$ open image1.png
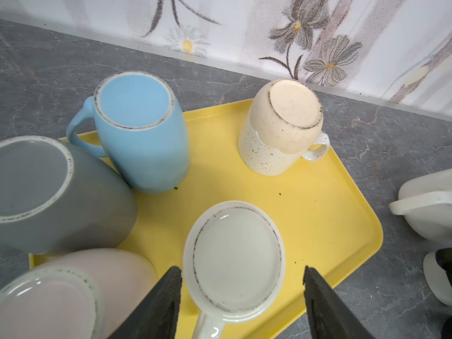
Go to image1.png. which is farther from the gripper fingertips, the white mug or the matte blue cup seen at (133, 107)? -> The white mug.
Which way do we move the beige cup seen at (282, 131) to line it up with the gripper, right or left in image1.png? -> Left.
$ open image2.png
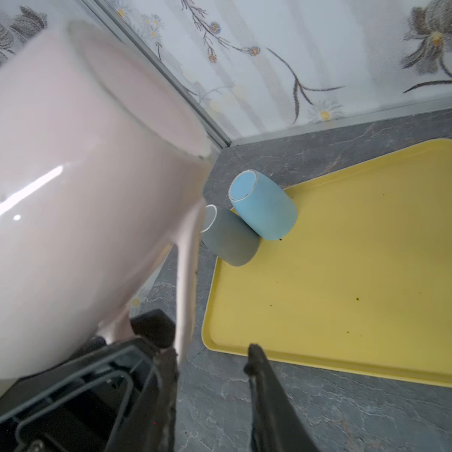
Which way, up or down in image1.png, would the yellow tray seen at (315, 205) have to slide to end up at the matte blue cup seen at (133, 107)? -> Up.
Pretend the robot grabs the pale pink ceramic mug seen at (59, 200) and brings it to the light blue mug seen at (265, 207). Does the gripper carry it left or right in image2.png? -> Right.
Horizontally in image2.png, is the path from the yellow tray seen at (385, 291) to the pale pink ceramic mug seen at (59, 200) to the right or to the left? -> Left.
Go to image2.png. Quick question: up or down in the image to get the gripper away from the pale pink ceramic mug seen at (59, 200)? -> Down.
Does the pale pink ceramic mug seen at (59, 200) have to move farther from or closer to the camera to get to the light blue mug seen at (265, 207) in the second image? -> Farther.
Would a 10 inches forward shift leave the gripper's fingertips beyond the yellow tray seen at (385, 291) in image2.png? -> Yep.
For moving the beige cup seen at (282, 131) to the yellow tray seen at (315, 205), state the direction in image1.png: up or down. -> Down.
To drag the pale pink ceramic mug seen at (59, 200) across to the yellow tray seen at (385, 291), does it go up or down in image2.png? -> Down.
